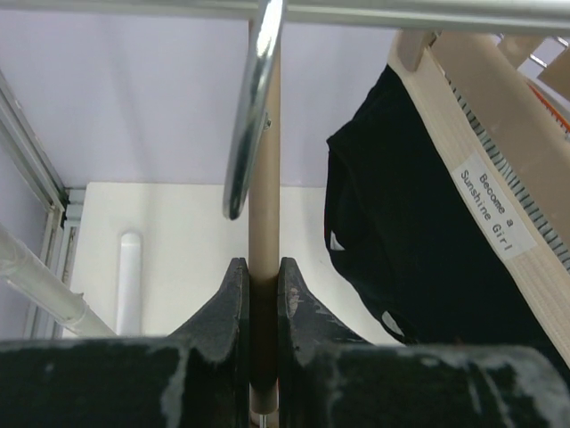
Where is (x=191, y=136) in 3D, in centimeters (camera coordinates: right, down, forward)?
(-13.9, -11.5, 56.8)

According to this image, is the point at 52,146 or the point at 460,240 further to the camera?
the point at 52,146

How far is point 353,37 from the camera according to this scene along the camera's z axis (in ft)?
1.475

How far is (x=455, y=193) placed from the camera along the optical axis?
0.843 feet

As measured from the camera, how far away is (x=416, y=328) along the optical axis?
327 millimetres

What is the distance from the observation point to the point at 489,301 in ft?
0.851

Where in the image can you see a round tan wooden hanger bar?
(265, 178)

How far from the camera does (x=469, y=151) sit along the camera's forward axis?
23.0 centimetres

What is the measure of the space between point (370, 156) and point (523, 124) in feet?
0.430

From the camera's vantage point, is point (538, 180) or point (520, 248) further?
point (520, 248)

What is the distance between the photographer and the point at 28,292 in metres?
0.234

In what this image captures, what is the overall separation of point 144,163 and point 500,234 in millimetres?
527

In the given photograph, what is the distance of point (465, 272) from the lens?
10.59 inches

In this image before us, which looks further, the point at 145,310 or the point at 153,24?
the point at 145,310

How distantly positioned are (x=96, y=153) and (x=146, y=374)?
0.619 metres

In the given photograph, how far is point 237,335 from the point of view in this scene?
0.259ft

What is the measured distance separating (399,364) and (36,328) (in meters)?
0.659

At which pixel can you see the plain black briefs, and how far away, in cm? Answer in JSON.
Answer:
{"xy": [404, 222], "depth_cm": 30.5}

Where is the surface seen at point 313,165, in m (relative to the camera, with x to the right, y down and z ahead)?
(0.049, -0.083, 0.663)
